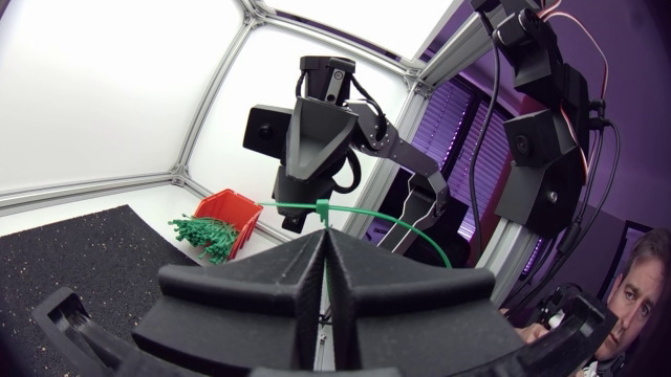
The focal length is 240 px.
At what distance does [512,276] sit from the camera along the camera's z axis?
0.409ft

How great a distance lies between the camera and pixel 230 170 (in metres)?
0.865

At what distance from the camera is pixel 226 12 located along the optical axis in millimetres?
672

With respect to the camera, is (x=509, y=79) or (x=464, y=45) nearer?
(x=464, y=45)

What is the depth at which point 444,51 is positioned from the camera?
505 mm

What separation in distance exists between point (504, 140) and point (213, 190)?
3020 millimetres

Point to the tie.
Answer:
(388,216)

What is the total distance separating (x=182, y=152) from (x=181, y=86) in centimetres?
28.3

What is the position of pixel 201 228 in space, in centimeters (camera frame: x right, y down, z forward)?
(-29.1, 13.7, 49.5)

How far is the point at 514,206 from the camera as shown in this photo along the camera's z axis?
138 mm

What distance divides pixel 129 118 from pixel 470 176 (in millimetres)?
806

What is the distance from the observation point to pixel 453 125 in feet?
7.708

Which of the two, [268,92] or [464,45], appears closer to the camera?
[464,45]

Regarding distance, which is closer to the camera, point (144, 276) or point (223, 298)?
point (223, 298)

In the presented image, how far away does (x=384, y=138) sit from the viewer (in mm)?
302

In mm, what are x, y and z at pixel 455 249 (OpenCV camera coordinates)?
(782, 475, 1225)

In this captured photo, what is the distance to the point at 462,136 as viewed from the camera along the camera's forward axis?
2.283 meters

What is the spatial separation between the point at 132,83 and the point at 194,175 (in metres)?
0.487
